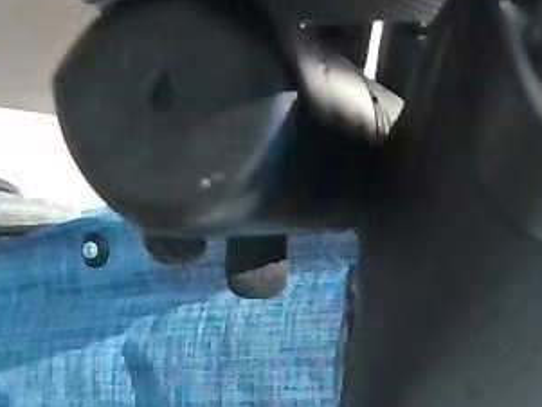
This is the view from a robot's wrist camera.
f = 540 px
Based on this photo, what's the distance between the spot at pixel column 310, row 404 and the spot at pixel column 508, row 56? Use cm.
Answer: 13.7 cm
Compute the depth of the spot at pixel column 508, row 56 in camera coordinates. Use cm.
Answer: 4.9 cm
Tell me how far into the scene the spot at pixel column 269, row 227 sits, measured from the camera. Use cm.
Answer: 6.8 cm
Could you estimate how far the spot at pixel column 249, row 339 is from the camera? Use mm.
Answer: 175 mm
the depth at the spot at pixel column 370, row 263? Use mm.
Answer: 70 mm
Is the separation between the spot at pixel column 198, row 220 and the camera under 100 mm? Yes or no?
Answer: Yes
